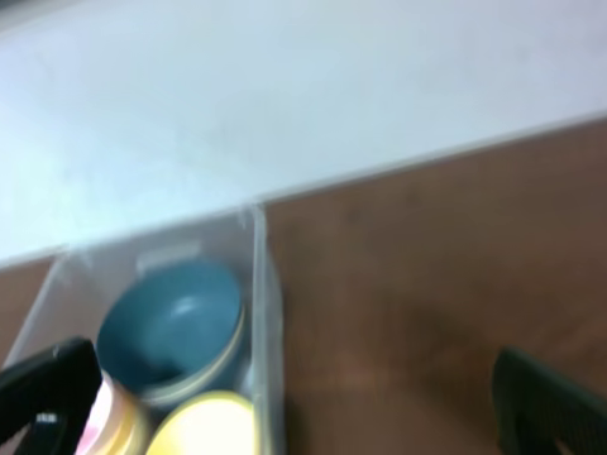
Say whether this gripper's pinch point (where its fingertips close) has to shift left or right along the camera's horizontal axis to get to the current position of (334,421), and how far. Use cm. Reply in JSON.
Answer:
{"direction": "right", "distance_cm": 3.4}

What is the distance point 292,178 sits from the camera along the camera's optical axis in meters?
0.647

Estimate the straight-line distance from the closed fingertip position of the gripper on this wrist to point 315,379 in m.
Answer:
0.376

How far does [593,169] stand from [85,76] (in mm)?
670

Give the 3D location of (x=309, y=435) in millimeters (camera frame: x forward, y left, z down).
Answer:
(409, -5, 208)

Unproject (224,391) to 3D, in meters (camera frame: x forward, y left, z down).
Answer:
(0.393, 0.077, 0.158)

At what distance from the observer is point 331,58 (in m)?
0.520

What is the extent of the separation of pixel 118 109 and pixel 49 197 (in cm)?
21.6

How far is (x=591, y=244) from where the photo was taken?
47.2cm

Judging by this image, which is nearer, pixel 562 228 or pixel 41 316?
pixel 41 316

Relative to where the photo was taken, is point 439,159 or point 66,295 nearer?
point 66,295

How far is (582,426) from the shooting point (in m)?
0.068

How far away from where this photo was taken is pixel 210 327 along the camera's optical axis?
1.550 feet

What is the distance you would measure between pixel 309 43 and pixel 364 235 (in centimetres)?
26.0

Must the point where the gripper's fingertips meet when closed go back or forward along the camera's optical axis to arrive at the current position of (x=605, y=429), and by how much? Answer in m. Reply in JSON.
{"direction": "back", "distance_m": 0.031}

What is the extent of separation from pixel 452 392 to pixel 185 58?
48.3 centimetres

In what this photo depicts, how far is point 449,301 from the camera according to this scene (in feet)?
1.542

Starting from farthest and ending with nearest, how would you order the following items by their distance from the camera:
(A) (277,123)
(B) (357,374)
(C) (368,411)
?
(A) (277,123)
(B) (357,374)
(C) (368,411)

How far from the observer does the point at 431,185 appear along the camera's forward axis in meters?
0.607

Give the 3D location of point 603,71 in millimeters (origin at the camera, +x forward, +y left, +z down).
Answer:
(560, -403, -210)

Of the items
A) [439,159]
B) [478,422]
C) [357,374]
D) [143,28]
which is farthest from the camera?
[439,159]

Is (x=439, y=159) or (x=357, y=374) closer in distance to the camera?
(x=357, y=374)

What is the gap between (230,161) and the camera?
24.12 inches

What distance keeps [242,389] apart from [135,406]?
10.1cm

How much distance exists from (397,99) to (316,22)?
0.504ft

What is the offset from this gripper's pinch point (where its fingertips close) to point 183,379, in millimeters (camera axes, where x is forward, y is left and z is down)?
(273, 105, 104)

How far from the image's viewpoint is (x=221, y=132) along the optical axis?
0.579m
